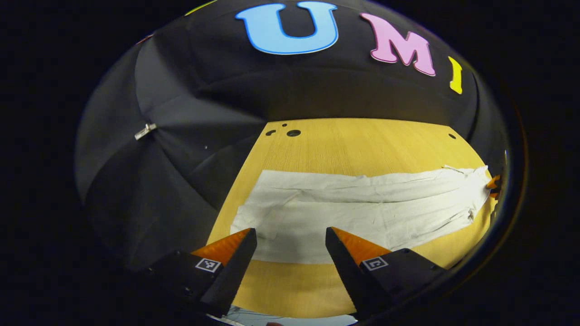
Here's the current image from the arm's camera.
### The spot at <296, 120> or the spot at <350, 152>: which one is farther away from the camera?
The spot at <296, 120>

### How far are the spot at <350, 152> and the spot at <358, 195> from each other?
172 mm

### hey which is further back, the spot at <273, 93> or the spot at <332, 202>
The spot at <273, 93>

